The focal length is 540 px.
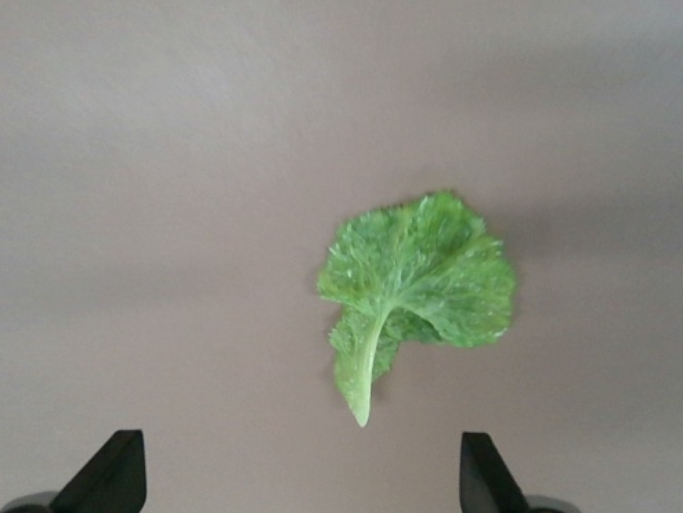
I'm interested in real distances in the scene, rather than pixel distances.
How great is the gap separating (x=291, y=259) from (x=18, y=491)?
34.9 cm

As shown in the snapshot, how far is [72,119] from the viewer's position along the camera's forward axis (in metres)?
0.369

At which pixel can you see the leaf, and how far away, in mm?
(416,285), 365 mm

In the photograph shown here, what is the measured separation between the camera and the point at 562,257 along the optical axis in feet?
1.205

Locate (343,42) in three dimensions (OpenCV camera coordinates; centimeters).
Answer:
(0.1, -13.5, 33.7)

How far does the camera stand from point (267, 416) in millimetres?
430

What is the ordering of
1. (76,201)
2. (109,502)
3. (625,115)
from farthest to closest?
(76,201) > (625,115) > (109,502)

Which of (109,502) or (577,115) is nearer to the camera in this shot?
(109,502)

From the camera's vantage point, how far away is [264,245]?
385 millimetres

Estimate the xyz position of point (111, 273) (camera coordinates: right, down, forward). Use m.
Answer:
(-0.174, 0.013, 0.403)

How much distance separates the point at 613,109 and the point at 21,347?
1.550 ft

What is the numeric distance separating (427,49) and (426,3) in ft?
0.086

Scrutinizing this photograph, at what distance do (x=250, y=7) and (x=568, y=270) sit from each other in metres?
0.273

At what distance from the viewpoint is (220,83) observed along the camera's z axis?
35.2 centimetres

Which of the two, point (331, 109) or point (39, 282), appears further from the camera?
point (39, 282)

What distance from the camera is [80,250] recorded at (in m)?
0.400

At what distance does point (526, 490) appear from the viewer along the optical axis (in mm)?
429

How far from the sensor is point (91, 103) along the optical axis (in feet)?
1.193
